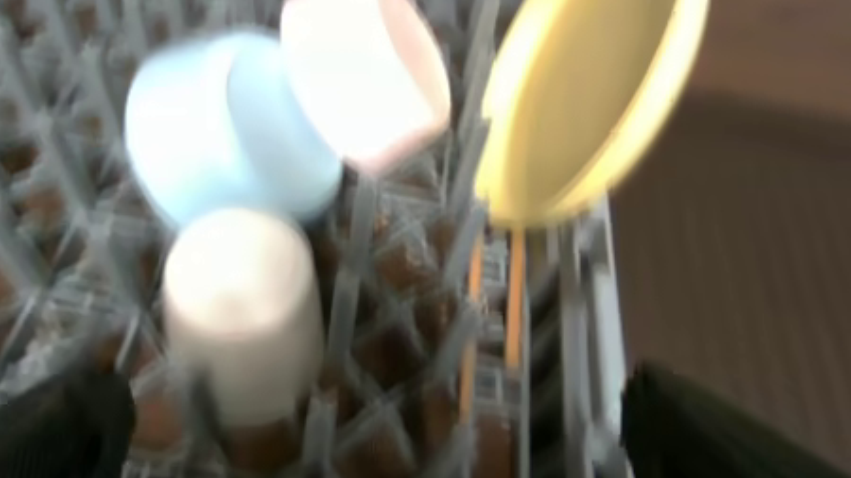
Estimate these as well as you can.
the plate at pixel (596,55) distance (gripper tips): 290 millimeters
